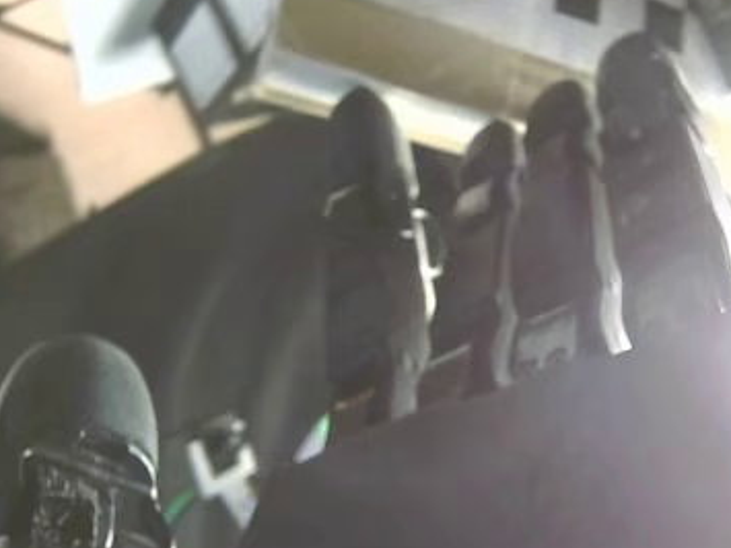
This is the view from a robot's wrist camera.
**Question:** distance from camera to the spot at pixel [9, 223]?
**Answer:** 208.3 cm

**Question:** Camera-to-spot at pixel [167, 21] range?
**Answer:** 52.6 cm

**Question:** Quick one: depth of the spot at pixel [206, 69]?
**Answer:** 51.0 cm

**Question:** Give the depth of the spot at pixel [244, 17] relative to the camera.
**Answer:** 46.0 cm

